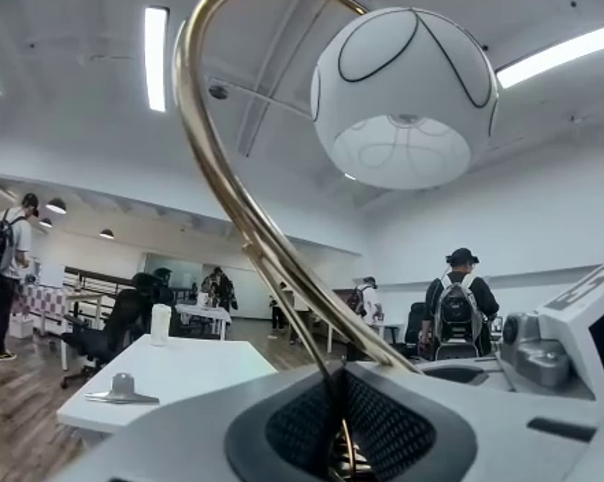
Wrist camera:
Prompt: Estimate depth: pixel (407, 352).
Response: About 2480 mm.

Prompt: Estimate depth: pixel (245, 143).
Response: About 3315 mm.

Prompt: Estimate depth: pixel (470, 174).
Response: About 2490 mm.

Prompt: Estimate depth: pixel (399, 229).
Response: About 3596 mm.

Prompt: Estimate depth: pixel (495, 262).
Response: About 1953 mm.

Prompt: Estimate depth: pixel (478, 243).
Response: About 2218 mm.

